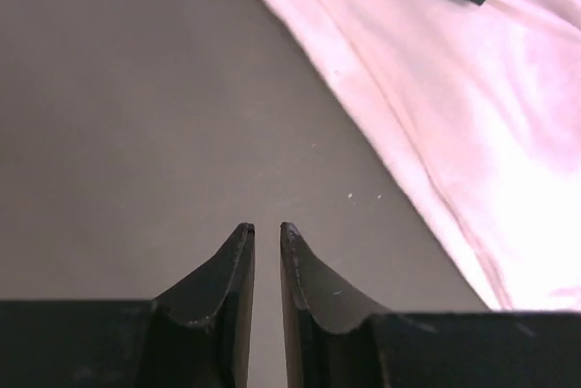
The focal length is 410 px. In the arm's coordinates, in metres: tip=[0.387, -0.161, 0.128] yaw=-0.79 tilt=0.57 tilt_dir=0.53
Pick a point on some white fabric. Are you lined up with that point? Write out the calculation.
White fabric: at (468, 94)
Spot straight below the gripper: (240, 158)
Gap right in the image ≈ 0.134 m
Gap up in the image ≈ 0.037 m
Image right, in the arm's axes = (cos(yaw), sin(yaw)) = (cos(-0.79), sin(-0.79)) = (0.704, -0.710)
Image up, in the arm's axes = (-sin(yaw), cos(yaw)) = (0.710, 0.704)
Move = gap right × image right + gap up × image up = 0.134 × (0.704, -0.710) + 0.037 × (0.710, 0.704) = (0.121, -0.069) m
Goal = tip + move = (0.387, -0.161) + (0.121, -0.069) = (0.508, -0.230) m
Length of the move = √(0.121² + (-0.069)²) = 0.139 m
Lined up (within 0.02 m)? 0.139 ≥ 0.02, so no
